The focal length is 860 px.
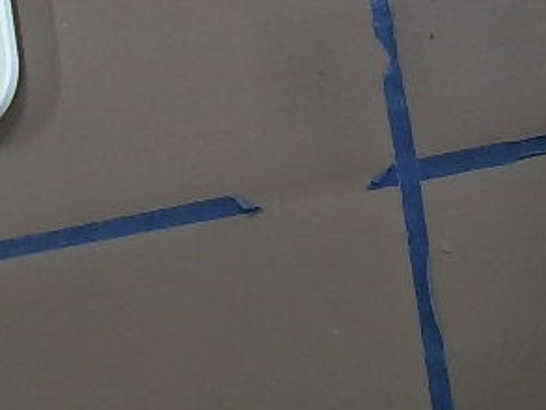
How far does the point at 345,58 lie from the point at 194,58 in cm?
7.9

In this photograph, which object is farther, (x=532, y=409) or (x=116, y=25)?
(x=116, y=25)

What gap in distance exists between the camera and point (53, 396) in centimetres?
45.9

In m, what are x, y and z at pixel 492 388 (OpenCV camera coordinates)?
(0.093, 0.079, 0.362)

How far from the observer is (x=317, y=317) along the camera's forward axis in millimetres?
397

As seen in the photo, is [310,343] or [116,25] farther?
[116,25]

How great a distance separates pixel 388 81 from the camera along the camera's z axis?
1.260 feet

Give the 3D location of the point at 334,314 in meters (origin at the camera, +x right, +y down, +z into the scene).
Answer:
(0.028, 0.050, 0.394)

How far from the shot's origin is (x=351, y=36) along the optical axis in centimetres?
39.2

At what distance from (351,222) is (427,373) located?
7.5 centimetres

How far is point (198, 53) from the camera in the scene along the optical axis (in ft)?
1.401

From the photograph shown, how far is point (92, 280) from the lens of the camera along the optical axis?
1.479 ft

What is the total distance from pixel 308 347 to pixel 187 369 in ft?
0.210

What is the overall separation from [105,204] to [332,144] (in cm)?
12.5

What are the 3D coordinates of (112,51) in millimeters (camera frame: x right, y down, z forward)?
(-80, -78, 448)

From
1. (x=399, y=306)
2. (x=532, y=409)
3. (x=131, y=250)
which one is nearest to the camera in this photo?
(x=532, y=409)

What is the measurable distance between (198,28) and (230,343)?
153 millimetres

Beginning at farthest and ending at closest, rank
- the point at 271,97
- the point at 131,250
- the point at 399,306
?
1. the point at 131,250
2. the point at 271,97
3. the point at 399,306

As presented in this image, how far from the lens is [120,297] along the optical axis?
44.3cm

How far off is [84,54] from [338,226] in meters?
0.164

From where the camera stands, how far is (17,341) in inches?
18.46

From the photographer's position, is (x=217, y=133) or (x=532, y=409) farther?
(x=217, y=133)

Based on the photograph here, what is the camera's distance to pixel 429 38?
1.233 feet
